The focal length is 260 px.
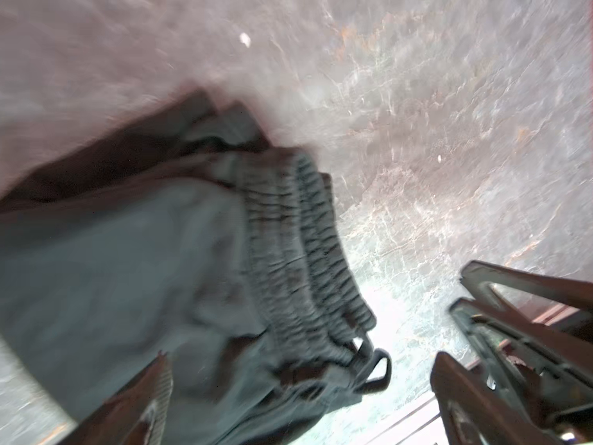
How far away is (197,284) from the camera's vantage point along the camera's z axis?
0.188m

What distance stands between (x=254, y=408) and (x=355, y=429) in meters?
0.184

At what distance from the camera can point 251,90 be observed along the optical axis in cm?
23.2

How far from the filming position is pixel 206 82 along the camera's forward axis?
0.729ft

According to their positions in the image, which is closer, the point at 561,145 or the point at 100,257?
the point at 100,257

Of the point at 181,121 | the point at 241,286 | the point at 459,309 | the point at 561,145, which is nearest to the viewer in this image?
the point at 459,309

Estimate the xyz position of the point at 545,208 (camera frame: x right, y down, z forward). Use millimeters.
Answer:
(349, -19, 360)

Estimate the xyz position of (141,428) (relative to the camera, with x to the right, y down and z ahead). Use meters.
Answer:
(-0.047, 0.059, 0.082)

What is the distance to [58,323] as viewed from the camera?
6.54 inches

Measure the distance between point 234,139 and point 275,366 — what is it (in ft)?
0.556

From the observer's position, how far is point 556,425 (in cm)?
12.9

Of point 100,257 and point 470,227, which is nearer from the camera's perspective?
point 100,257

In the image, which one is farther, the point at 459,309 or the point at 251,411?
the point at 251,411

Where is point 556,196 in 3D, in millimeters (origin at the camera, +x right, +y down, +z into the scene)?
(367, -34, 363)

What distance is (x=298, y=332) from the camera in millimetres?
191

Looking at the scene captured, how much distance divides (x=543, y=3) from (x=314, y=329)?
0.442 meters

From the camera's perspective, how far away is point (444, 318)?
338mm

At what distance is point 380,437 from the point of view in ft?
1.105

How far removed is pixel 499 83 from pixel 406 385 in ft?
1.195

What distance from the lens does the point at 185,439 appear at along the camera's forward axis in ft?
0.638

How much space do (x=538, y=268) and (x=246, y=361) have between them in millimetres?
427

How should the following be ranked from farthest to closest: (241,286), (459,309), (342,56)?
1. (342,56)
2. (241,286)
3. (459,309)

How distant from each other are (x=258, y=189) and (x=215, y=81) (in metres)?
0.106
